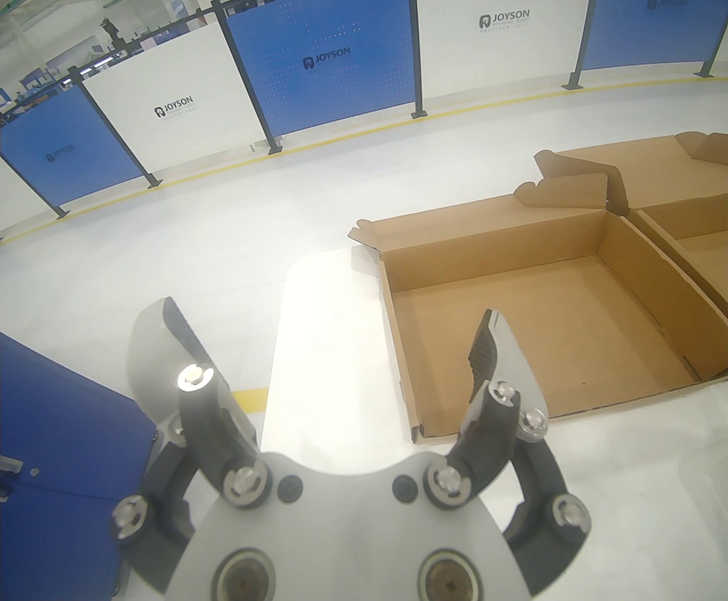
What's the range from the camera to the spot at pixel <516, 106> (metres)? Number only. 2.372
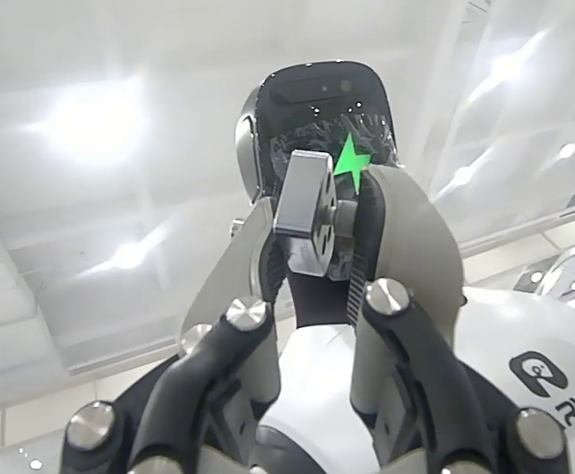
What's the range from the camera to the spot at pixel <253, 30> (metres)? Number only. 3.118
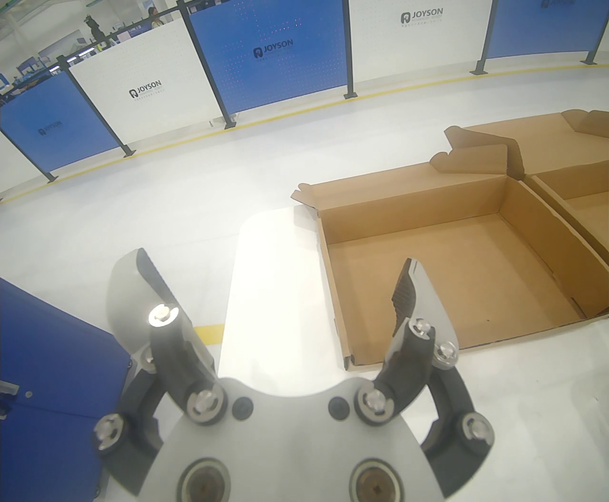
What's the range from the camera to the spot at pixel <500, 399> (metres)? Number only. 0.225
